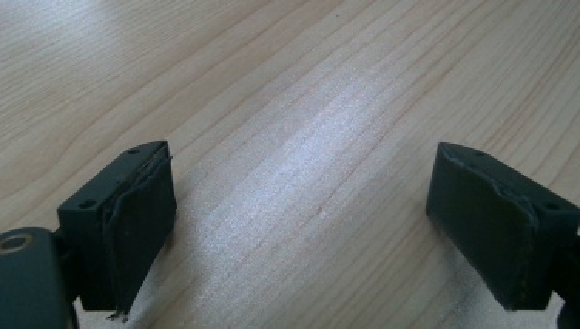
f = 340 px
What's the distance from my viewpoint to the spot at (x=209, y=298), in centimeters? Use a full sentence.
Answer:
From the lens, the spot at (x=209, y=298) is about 9.0 centimeters away.
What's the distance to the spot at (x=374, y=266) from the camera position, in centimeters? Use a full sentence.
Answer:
From where the picture was taken, the spot at (x=374, y=266) is about 9.6 centimeters away.
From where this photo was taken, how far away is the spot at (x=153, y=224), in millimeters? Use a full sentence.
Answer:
The z-distance from the camera to the spot at (x=153, y=224) is 69 millimeters.
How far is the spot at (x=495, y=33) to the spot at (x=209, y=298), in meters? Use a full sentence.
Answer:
From the spot at (x=495, y=33) to the spot at (x=209, y=298) it is 0.146 meters.
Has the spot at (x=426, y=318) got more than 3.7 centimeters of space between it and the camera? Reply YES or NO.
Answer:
YES
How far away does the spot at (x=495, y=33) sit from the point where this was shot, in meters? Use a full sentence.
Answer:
The range from the camera to the spot at (x=495, y=33) is 0.137 meters.
